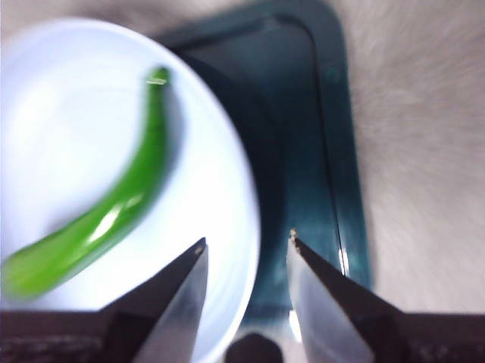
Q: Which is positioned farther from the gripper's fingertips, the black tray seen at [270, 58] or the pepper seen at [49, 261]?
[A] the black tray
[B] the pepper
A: [B]
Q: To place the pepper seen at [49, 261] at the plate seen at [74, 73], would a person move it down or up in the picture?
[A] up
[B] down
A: [A]
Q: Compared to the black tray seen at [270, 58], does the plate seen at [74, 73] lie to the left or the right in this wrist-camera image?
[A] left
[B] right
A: [A]
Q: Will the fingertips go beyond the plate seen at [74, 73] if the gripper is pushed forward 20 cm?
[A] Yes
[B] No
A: [A]
